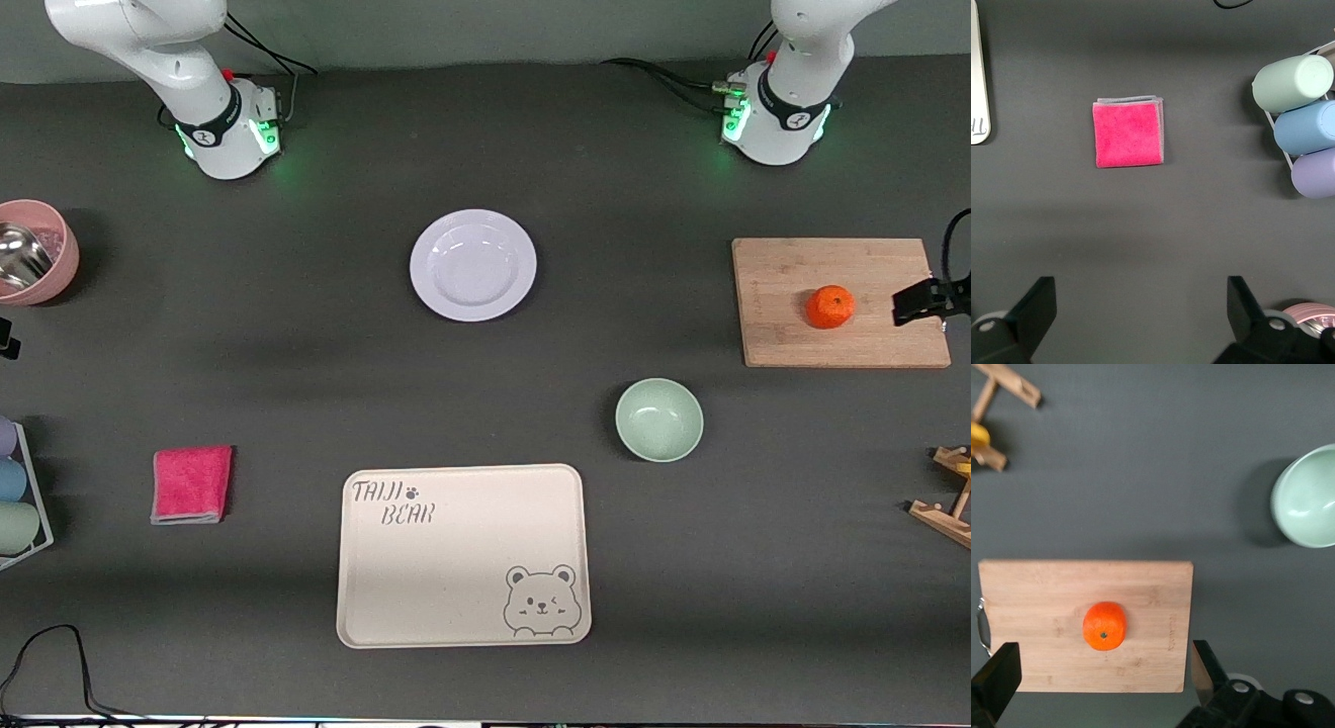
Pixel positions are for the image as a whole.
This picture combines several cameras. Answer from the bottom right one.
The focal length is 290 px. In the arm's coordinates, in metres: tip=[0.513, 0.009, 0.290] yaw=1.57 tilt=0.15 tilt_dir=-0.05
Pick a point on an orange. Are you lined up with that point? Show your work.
Orange: pixel (1105, 625)
Going straight down, the gripper lands at: (1120, 543)
Offset right in the image ≈ -0.023 m
Offset up in the image ≈ -0.105 m
Image right, in the arm's axes = (cos(yaw), sin(yaw)) = (cos(1.57), sin(1.57)) = (0.001, 1.000)
Image up, in the arm's axes = (-sin(yaw), cos(yaw)) = (-1.000, 0.001)
Move = offset right * image right + offset up * image up = -0.023 * (0.001, 1.000) + (-0.105) * (-1.000, 0.001) = (0.105, -0.023) m
New position = tip + move = (0.513, 0.009) + (0.105, -0.023) = (0.618, -0.014) m
Distance to move = sqrt(0.105^2 + (-0.023)^2) = 0.107 m
Lined up (within 0.02 m)? 0.107 >= 0.02, so no
